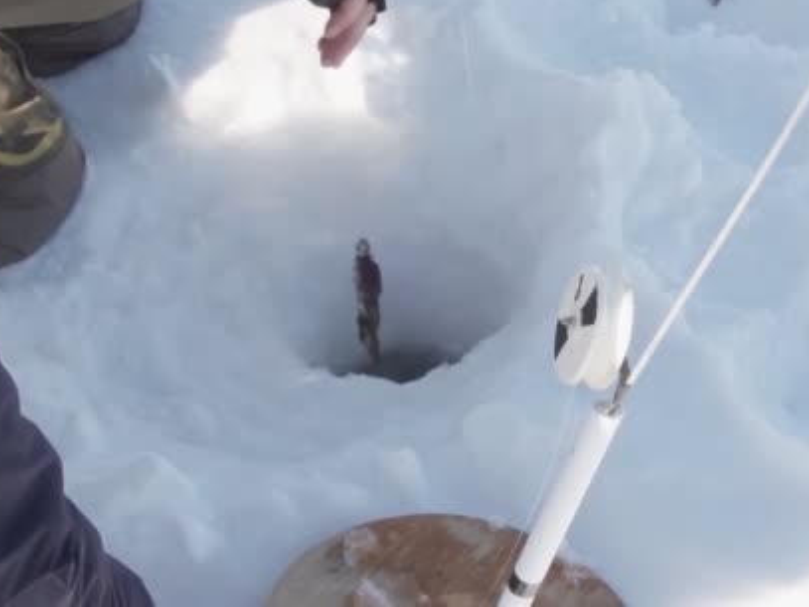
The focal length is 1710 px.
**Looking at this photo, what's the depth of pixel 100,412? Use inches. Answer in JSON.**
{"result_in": 64.8}

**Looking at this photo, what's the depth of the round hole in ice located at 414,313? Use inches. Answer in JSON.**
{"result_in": 76.6}

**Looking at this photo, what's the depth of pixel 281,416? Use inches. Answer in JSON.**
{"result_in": 66.4}

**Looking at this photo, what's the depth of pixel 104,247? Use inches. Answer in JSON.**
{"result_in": 71.0}

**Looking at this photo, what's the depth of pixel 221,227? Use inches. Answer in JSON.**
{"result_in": 72.8}

